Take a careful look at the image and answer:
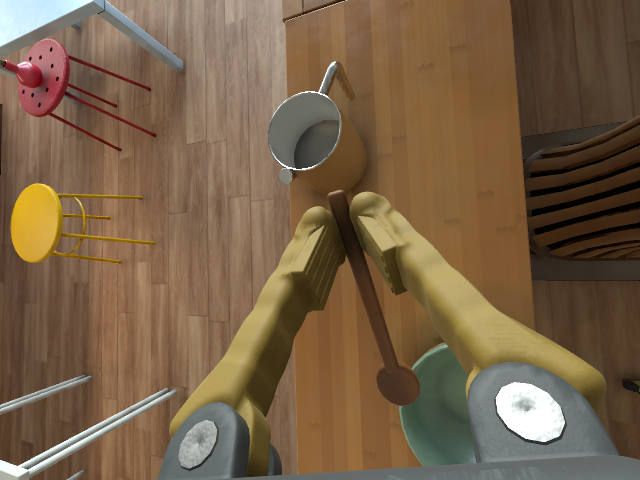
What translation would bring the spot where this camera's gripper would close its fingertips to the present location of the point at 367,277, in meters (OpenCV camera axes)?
(0.010, 0.025, 0.002)

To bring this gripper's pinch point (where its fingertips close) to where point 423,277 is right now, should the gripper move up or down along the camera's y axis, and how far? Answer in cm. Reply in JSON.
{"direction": "down", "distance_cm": 1.8}

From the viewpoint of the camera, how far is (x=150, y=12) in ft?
5.580

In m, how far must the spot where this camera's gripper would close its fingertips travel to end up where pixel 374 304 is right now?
0.042

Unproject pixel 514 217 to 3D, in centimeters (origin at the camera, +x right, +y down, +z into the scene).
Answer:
(19.9, -2.3, 29.4)

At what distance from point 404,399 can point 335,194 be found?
13.2 cm

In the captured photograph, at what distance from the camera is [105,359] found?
170.7 cm

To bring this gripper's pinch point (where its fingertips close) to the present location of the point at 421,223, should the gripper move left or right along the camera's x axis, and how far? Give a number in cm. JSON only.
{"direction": "right", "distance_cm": 10.2}

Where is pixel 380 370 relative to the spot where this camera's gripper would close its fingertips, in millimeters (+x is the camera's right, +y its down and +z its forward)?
(22, 82, 30)

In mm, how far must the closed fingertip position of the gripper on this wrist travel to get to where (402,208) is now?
216

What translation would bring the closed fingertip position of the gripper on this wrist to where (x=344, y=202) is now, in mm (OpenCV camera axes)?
(-3, -9, -12)

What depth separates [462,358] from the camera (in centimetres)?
6.9

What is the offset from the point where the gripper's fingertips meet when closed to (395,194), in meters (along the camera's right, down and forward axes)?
(0.075, -0.046, 0.200)

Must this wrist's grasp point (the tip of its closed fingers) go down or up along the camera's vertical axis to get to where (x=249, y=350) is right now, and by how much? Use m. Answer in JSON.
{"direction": "down", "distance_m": 0.038}

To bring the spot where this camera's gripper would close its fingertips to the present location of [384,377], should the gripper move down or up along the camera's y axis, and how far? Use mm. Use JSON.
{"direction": "down", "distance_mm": 86}

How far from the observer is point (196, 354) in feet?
4.864

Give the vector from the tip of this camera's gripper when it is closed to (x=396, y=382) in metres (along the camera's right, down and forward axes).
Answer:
(0.031, 0.089, 0.030)

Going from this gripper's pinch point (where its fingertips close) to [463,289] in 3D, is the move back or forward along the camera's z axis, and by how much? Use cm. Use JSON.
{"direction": "back", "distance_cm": 6.3}
